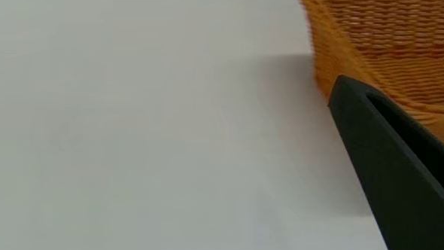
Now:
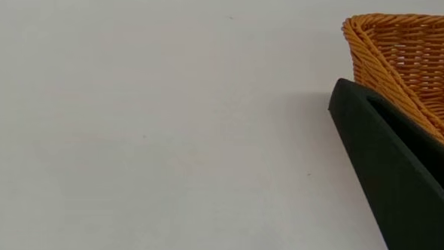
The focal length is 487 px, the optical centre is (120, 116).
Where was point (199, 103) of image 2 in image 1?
[159, 74]
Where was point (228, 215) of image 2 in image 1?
[189, 180]
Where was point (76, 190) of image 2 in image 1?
[46, 167]
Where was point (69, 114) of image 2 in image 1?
[35, 94]
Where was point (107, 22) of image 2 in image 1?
out of view
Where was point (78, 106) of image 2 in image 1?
[43, 86]
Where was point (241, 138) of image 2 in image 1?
[200, 106]
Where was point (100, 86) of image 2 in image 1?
[63, 64]
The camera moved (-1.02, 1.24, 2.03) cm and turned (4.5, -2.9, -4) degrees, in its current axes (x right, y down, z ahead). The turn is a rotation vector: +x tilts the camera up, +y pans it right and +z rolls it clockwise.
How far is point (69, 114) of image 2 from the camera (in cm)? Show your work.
Same point in image 1: (35, 94)
Lens distortion: small
Without the rotation = (35, 94) rotated by (-4.5, 2.9, 4) degrees = (61, 127)
Shift in y = 127 - 114 = 13 px
Pixels from centre = 127 - 116 = 11 px
Depth = (focal length * move down - pixels from centre * move ahead) / shift = (487 * 1.24 - 11 * 2.03) / 13 = (603.88 - 22.33) / 13 = 581.55 / 13 = 44.7 cm
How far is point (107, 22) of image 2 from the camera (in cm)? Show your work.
Same point in image 1: out of view, so can't triangulate
Depth by eye: about 57.1 cm
